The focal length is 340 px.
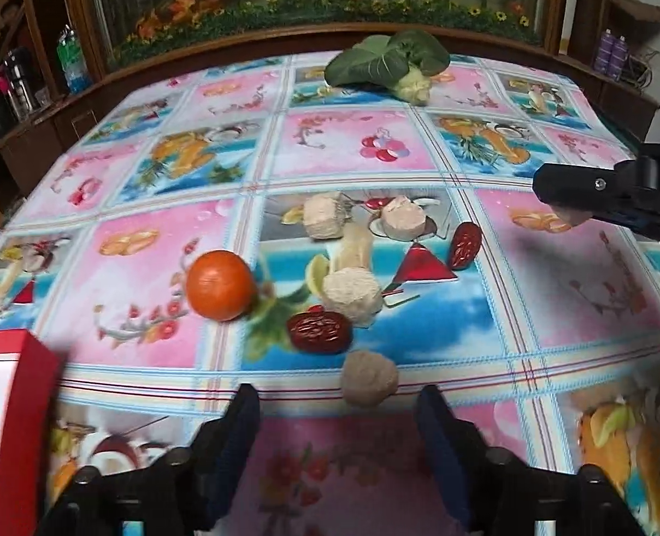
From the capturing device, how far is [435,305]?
161 millimetres

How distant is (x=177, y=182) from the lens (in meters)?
0.26

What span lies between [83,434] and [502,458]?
17.9 cm

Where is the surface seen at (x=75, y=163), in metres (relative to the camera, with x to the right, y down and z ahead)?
(-0.312, -0.139, 0.314)

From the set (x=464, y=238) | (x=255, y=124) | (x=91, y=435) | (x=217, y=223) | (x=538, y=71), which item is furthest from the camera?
(x=538, y=71)

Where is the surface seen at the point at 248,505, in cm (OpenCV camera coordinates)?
(-3.2, 9.0, 10.2)

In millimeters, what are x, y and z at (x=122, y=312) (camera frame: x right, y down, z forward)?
(-122, 23, 170)

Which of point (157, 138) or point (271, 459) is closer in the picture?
point (271, 459)

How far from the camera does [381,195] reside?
0.722 feet

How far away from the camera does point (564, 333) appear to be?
0.472 feet

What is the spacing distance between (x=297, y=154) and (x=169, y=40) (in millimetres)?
1184

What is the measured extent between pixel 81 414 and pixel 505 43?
144.7 cm

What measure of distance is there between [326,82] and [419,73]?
4.61 inches

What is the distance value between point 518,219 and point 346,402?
16.7 cm

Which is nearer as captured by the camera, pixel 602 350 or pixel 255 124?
pixel 602 350

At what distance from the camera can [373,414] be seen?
0.417 ft

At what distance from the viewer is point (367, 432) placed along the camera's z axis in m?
0.12

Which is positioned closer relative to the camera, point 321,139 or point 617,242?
point 617,242

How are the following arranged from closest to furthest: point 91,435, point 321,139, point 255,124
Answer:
point 91,435 → point 321,139 → point 255,124

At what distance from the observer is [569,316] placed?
150mm

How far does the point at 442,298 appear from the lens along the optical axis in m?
0.16

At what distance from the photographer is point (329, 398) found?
0.435ft

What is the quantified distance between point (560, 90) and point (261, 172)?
490mm
